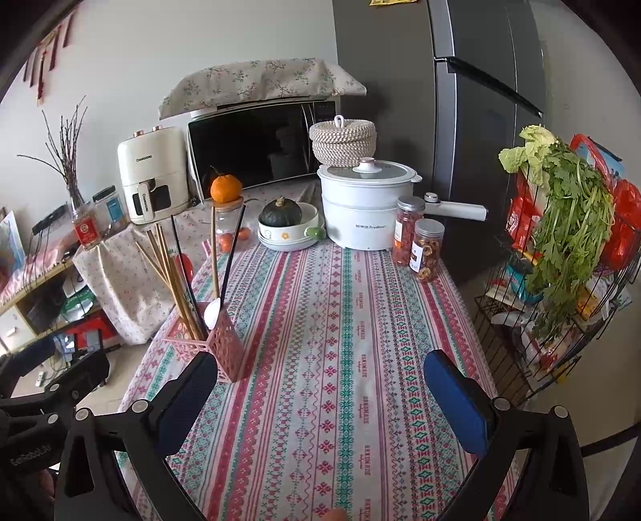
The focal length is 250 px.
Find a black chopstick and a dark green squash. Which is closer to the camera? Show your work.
Black chopstick: at (223, 290), depth ≈ 30.3 cm
Dark green squash: at (281, 212), depth ≈ 55.2 cm
Comparison: 30.3 < 55.2
Answer: black chopstick
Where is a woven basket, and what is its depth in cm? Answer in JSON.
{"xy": [339, 142], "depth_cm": 48.3}
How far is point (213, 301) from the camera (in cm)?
27.3
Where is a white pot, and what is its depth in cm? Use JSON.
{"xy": [359, 198], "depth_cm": 47.3}
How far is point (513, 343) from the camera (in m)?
0.420
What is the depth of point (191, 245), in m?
0.715
